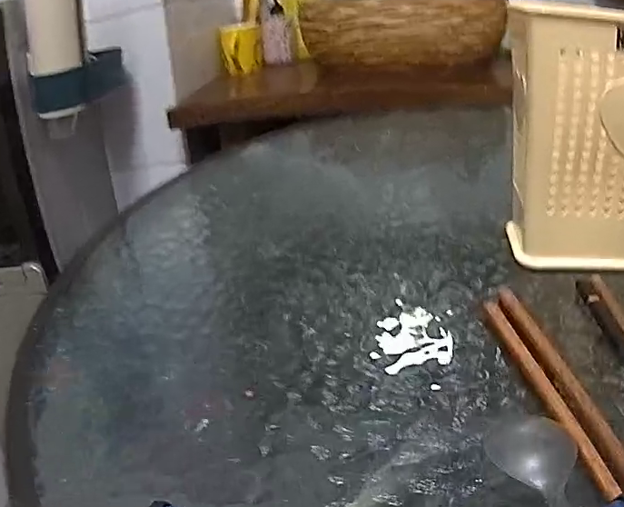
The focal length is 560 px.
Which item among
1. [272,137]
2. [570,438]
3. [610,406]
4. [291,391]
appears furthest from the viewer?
[272,137]

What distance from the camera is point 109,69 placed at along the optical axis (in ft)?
2.748

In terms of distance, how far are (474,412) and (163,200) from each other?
36.6 centimetres

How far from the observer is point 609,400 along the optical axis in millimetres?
216

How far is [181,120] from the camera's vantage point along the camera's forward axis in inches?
36.07

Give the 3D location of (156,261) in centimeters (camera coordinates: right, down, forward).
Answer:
(-11.1, 0.3, 38.9)

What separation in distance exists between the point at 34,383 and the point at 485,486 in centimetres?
24.1

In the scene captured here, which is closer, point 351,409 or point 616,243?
point 351,409

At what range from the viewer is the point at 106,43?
92.8cm

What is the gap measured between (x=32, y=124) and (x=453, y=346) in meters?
0.768

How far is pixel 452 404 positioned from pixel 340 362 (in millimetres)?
61

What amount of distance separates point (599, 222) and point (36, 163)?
798 mm

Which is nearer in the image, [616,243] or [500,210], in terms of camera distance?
[616,243]

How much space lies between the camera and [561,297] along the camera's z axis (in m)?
0.291

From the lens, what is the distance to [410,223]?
0.394m

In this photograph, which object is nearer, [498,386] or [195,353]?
[498,386]

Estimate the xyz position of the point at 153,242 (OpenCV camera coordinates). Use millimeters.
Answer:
(-122, -11, 420)

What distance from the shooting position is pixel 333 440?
221 millimetres

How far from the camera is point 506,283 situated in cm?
30.9

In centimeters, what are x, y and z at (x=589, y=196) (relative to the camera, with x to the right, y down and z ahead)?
(15.8, -3.7, 29.3)

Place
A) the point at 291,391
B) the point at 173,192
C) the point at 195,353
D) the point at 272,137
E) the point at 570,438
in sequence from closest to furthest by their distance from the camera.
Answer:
the point at 570,438 → the point at 291,391 → the point at 195,353 → the point at 173,192 → the point at 272,137

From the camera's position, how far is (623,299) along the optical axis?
0.283 meters

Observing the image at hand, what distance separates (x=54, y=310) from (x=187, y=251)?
0.104 meters
